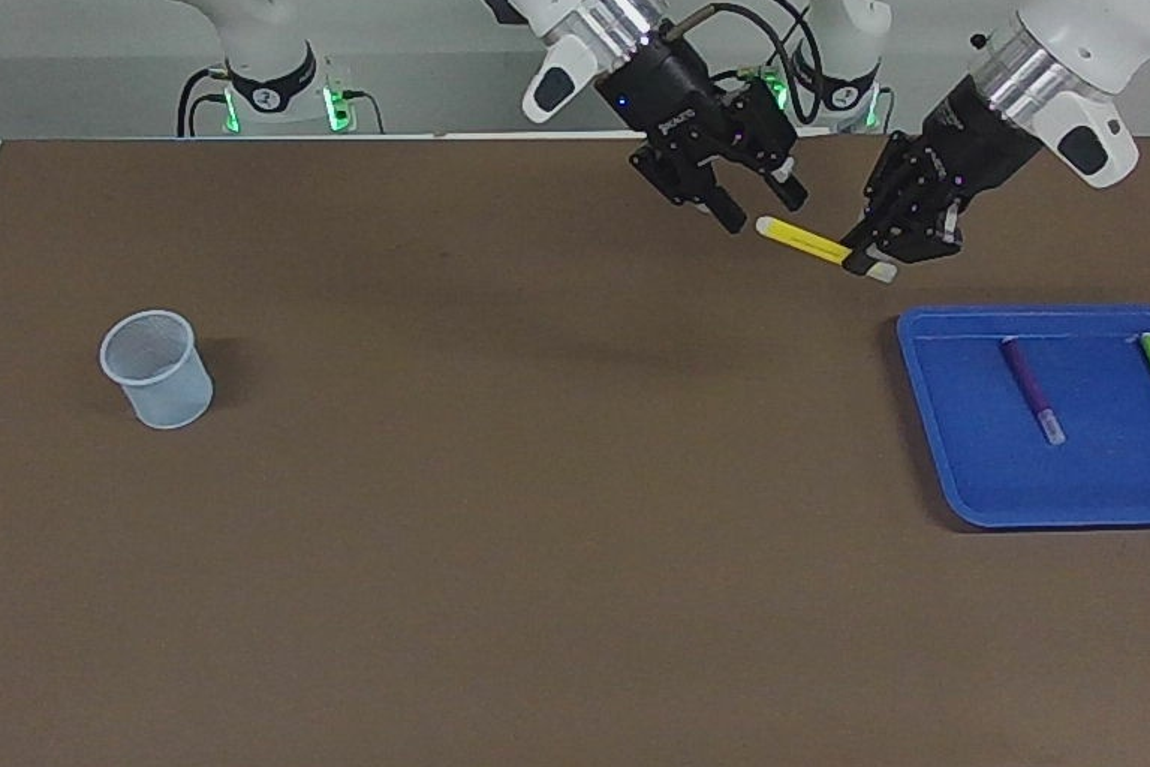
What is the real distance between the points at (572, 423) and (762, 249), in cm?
34.0
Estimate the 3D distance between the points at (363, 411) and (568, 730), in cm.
38.8
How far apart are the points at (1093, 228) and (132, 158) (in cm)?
124.3
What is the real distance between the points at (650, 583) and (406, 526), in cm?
24.8
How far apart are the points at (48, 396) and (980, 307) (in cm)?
104.4
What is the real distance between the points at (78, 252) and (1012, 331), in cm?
110.6
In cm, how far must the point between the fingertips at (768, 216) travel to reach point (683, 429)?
32.6
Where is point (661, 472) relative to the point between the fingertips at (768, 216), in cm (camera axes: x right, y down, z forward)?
-6.2, 24.4, 22.5
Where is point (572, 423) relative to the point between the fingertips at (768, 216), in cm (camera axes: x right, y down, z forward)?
-15.4, 19.5, 25.4
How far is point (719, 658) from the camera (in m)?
0.852
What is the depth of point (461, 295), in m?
1.085
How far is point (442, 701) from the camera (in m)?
0.824
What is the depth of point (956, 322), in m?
1.053
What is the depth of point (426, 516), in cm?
92.5
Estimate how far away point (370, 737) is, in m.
0.807
